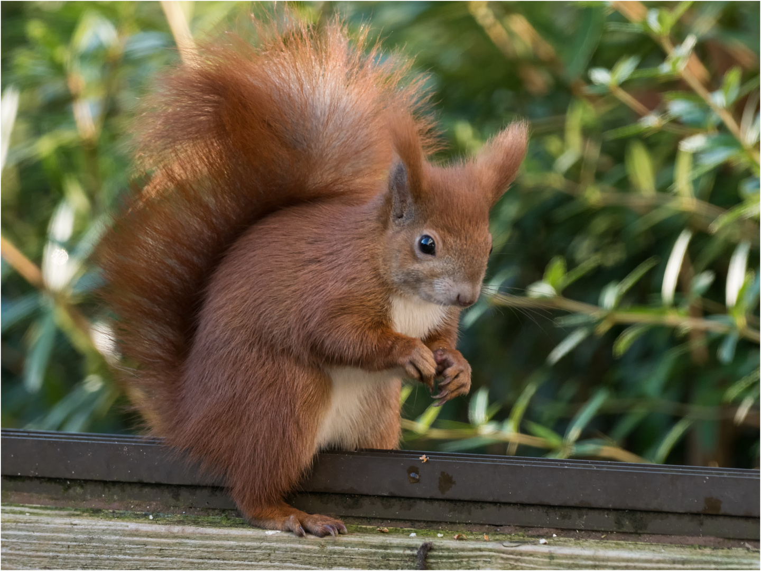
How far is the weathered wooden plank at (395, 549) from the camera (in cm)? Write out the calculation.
Opposite edges: (0, 544), (757, 549)
Physical size ≈ 30.4 cm
Size in the image = √((757 - 0)² + (549 - 544)²) = 757 px
Focal length ≈ 9170 px
Depth = focal length × physical size / size in the image = 9170 × 30.4 / 757 = 368.3 cm
